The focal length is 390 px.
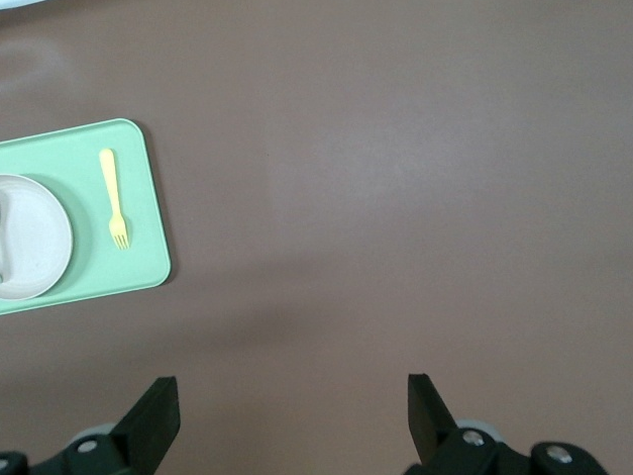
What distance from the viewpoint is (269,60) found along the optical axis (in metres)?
0.590

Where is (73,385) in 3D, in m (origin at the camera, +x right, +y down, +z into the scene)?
(-0.407, 0.247, 0.649)

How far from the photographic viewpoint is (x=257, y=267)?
0.619 m

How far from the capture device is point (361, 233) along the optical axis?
0.607 meters

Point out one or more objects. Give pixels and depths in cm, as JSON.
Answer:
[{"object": "tray", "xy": [146, 227], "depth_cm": 61.8}]

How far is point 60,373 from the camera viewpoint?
0.648 meters

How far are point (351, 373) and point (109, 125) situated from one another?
545 millimetres

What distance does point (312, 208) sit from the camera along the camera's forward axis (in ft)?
1.992

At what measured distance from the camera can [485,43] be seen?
575 mm

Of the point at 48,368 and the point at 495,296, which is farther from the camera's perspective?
the point at 48,368

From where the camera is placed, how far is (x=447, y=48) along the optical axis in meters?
0.578

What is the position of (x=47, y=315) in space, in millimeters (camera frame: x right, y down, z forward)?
(-443, 129, 641)

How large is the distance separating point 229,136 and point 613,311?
656 mm

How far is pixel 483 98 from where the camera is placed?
0.582 m

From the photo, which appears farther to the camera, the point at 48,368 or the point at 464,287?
the point at 48,368

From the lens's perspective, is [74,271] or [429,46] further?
[74,271]

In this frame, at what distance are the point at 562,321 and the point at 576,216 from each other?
0.166 metres

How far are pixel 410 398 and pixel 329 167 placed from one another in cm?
48.7
